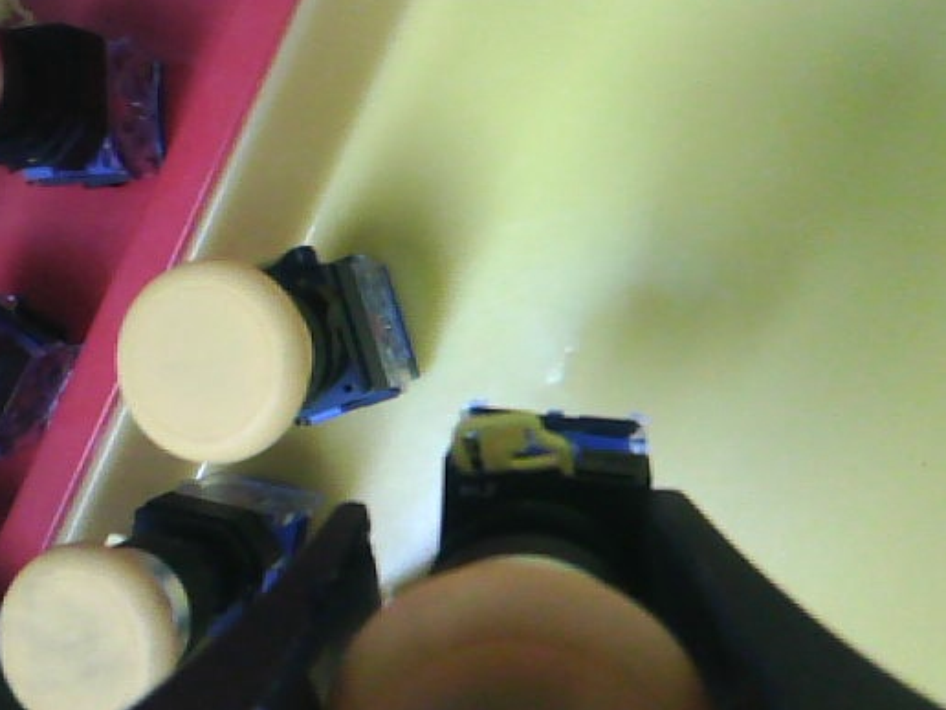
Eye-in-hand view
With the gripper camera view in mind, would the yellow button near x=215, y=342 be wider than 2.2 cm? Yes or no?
yes
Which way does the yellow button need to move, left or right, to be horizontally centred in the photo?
right
